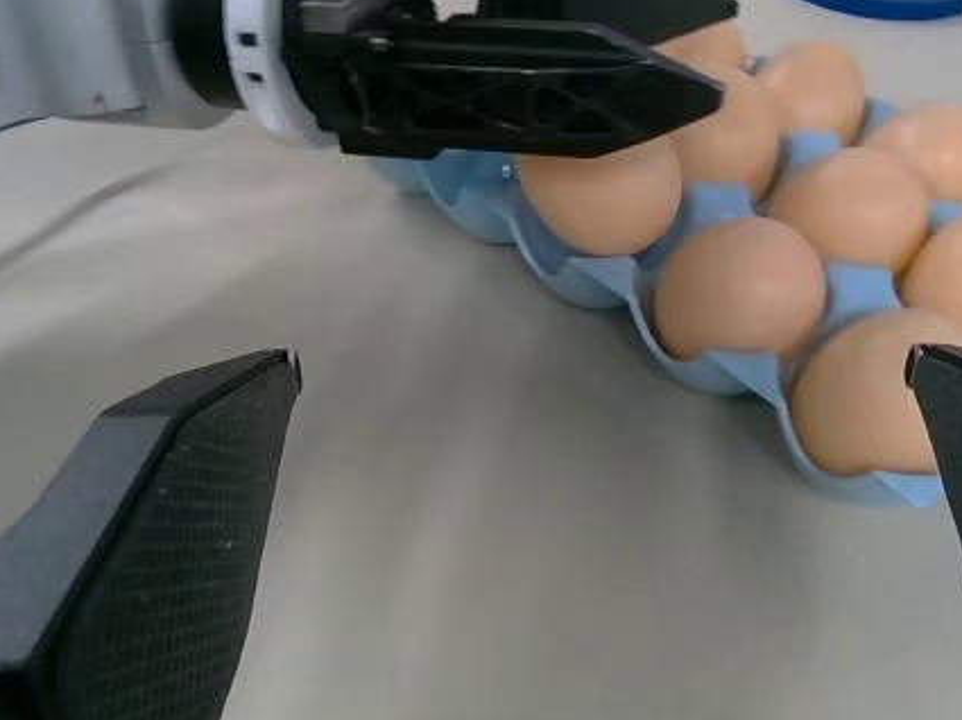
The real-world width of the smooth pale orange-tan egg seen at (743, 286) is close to 43 mm.
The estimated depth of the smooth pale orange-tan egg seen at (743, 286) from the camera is 222 mm.
